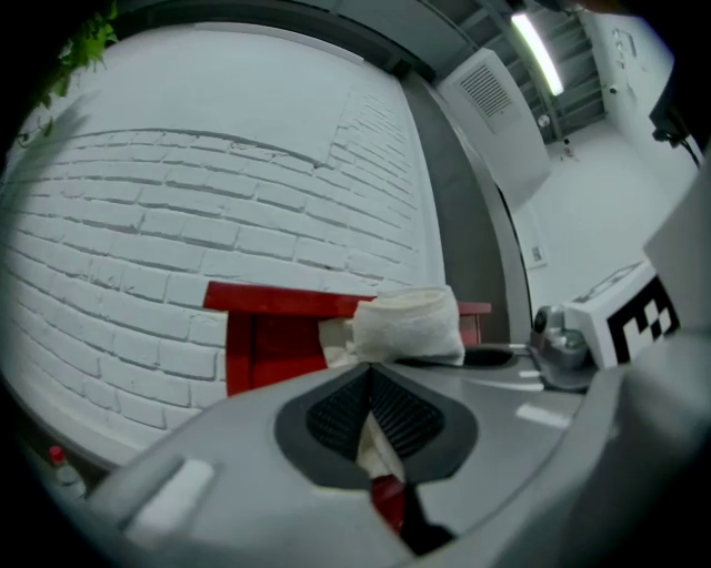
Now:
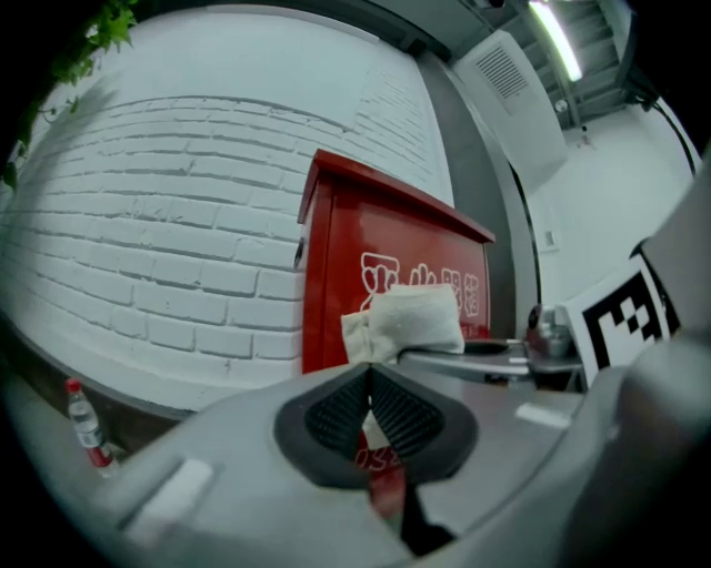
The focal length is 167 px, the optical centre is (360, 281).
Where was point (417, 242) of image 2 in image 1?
hidden
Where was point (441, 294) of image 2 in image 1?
moved
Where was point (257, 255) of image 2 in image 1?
[212, 335]
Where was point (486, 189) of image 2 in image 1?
[476, 227]
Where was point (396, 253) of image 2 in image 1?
hidden
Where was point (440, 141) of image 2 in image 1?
[425, 169]
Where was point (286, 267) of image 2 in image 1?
hidden
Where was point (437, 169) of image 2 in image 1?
[421, 202]
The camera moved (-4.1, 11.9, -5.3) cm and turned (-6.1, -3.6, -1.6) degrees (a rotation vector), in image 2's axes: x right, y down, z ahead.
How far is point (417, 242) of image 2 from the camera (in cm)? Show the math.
Match in image 1: hidden, so can't triangulate
Depth ≈ 20.0 cm
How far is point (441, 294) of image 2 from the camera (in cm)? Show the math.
Match in image 1: it moved, so can't triangulate
Depth ≈ 12.4 cm
